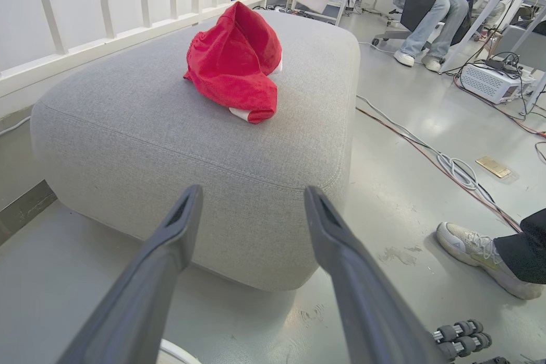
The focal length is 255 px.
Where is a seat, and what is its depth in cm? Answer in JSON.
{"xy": [147, 135], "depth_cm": 35.9}
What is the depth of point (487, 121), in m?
1.477
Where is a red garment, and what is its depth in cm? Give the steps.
Location: (235, 68)
Edge pixels: (218, 103), (265, 21)
Size in the image = √((265 − 218)² + (103 − 21)²) = 95 px
Physical size ≈ 13.7 cm
Depth = focal length × physical size / size in the image = 255 × 13.7 / 95 = 36.8 cm
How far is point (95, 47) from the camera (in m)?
0.754
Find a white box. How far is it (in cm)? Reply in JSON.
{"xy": [489, 80], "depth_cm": 170.8}
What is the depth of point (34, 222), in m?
0.582
